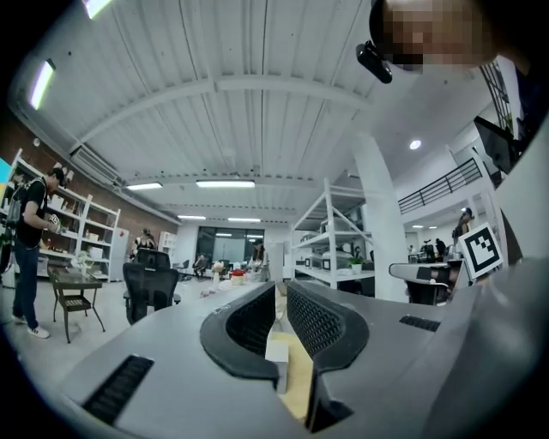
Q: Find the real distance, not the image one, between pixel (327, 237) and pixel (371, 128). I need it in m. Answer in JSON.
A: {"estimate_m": 1.50}
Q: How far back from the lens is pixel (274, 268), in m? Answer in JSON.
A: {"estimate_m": 5.07}
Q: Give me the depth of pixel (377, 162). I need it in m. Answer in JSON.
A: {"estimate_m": 1.13}
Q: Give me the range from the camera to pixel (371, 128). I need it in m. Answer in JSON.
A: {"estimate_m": 1.23}
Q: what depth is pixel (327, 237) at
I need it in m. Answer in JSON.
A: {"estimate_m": 1.20}
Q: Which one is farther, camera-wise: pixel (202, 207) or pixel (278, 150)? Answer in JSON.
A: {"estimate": "pixel (202, 207)"}
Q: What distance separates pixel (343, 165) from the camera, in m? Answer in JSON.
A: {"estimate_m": 2.29}
